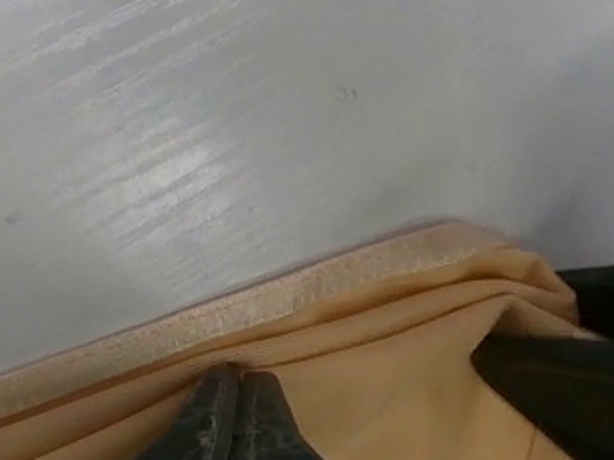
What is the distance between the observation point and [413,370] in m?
0.163

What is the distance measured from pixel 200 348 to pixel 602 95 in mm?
104

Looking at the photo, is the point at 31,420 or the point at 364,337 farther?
the point at 364,337

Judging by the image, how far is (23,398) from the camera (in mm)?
129

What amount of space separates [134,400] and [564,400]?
0.082m

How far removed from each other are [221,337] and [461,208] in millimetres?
58

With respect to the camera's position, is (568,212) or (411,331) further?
(568,212)

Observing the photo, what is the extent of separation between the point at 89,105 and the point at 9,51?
14 millimetres

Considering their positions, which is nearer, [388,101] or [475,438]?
[388,101]

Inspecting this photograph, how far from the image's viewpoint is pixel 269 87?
137 mm

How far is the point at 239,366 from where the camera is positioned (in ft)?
0.464

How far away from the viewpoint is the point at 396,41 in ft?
0.484

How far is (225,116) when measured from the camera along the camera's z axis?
0.135 m

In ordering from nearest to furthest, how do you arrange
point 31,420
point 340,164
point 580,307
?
point 31,420 → point 340,164 → point 580,307

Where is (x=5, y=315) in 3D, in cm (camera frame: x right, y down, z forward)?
(-4.9, 1.4, 12.6)

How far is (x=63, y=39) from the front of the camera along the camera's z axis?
11.8 centimetres

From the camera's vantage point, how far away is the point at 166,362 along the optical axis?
0.459 ft

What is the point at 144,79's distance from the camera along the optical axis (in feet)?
0.414

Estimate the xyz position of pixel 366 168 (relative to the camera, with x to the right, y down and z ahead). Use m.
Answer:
(0.011, -0.011, 0.152)

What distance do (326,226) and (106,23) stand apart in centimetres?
5.5

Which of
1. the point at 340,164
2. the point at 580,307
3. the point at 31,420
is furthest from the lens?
the point at 580,307

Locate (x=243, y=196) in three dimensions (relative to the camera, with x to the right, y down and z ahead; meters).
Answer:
(-0.011, -0.006, 0.141)
